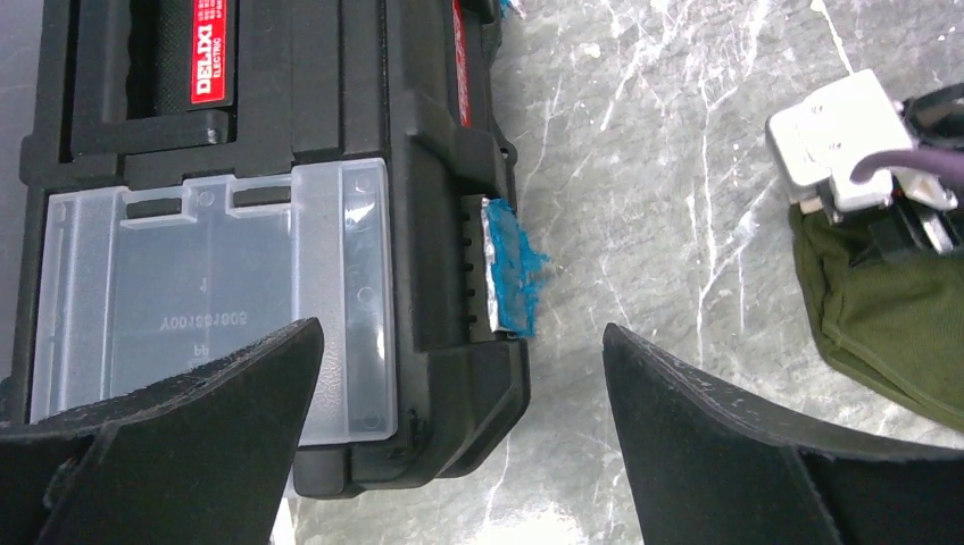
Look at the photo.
### Compared with the jaws, is the green fabric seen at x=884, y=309 on the left or the right? Use a full sentence.
Relative to the gripper, the green fabric is on the right.

### Forward distance along the gripper's pointing direction, fingertips to the green fabric? Use a full sentence.
Along the tool axis, the green fabric sits beyond the tool tip by 4.6 inches.

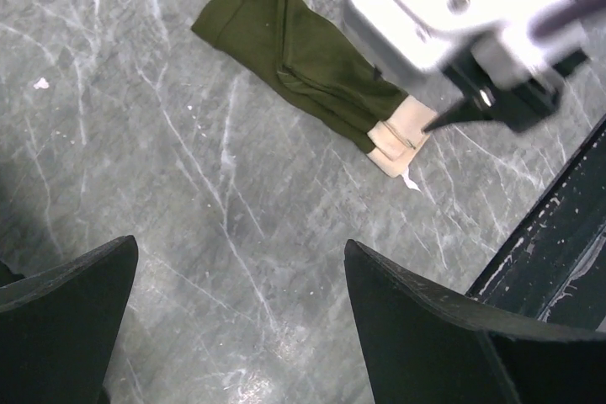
### Compared with the jaws, is the green cloth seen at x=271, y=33 on the left or the right? Use a full sentence.
Relative to the gripper, the green cloth is on the right.

### Forward distance along the gripper's pointing direction, fingertips to the green cloth? Use a full sentence.
Along the tool axis, the green cloth sits beyond the tool tip by 10.5 inches.

